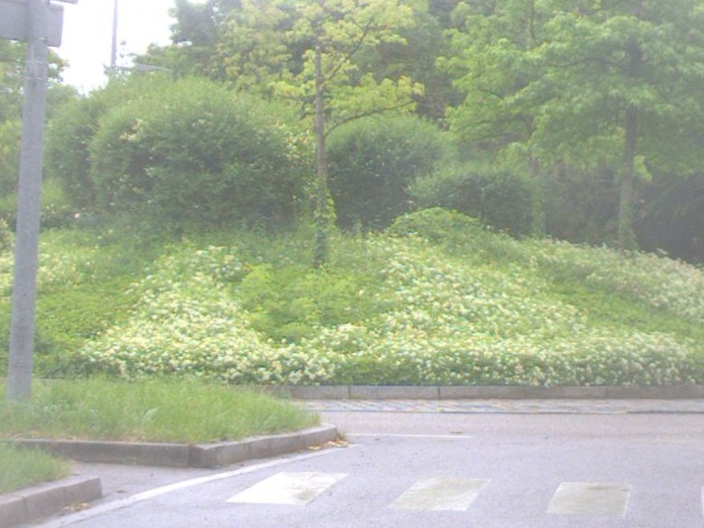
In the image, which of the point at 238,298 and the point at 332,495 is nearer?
the point at 332,495

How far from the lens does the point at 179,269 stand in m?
40.0

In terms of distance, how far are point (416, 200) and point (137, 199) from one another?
17.4 ft

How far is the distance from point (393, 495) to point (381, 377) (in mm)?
13371

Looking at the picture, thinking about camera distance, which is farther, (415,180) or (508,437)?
(415,180)

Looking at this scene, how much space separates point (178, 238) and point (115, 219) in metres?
1.07

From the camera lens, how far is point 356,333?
122 ft

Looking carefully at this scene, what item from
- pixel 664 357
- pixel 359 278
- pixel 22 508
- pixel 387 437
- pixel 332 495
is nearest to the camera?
pixel 22 508

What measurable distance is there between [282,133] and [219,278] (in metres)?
3.45

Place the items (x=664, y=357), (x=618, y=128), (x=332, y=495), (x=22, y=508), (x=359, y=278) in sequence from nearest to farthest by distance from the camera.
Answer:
1. (x=22, y=508)
2. (x=332, y=495)
3. (x=664, y=357)
4. (x=359, y=278)
5. (x=618, y=128)

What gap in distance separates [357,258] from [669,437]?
9.76 metres

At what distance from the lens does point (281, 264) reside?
40.4m

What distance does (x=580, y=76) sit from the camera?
43336 mm

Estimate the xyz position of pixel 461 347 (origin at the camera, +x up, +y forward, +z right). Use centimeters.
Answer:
(-96, 3607, 126)

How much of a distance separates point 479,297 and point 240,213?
164 inches

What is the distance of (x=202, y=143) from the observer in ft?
134

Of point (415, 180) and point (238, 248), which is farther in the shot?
point (415, 180)

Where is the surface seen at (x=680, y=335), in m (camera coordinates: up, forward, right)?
(-0.88, 38.78, 4.06)

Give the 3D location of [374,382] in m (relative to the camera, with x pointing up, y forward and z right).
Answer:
(-1.32, 34.99, 0.25)

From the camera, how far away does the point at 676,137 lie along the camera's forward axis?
4393 cm

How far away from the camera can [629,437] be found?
30098 mm

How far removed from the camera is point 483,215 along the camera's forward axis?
43.6 meters

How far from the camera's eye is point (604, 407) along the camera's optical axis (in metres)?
35.0
